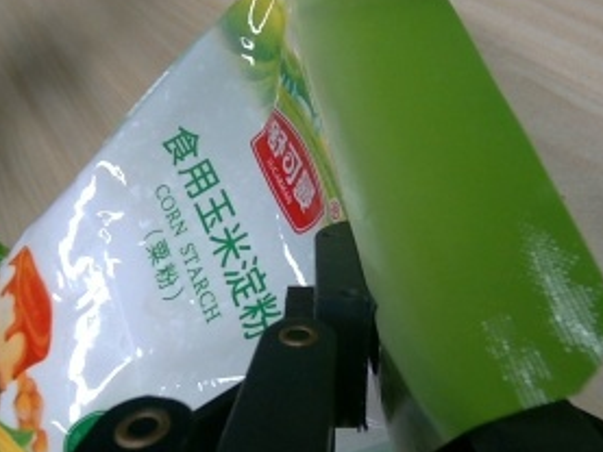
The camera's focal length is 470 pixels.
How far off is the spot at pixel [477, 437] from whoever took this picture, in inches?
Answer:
2.2 in.
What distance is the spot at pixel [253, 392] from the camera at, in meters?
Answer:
0.060 m.
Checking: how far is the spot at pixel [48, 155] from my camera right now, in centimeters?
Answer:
27.7 cm.
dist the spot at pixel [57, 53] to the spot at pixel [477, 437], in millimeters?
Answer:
344 mm.
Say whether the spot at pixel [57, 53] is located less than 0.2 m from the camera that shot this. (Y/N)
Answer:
N.
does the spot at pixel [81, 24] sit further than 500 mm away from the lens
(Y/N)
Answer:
N.
